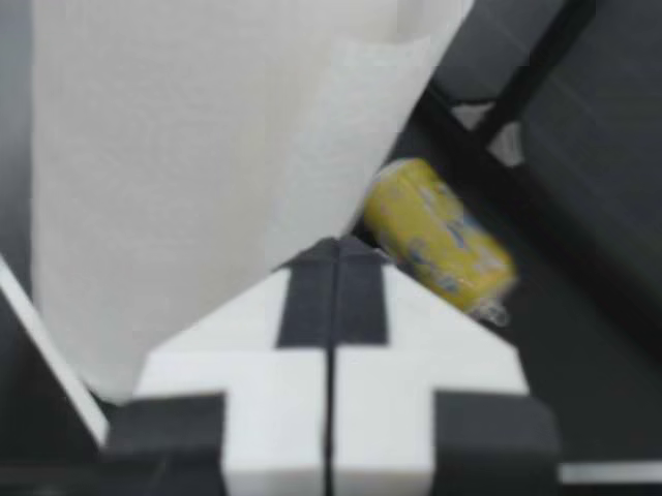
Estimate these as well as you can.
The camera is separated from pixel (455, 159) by 63.7 centimetres.
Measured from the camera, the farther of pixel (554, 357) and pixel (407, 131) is pixel (407, 131).
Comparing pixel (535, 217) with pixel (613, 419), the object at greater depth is pixel (535, 217).
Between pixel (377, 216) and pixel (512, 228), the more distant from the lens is pixel (512, 228).
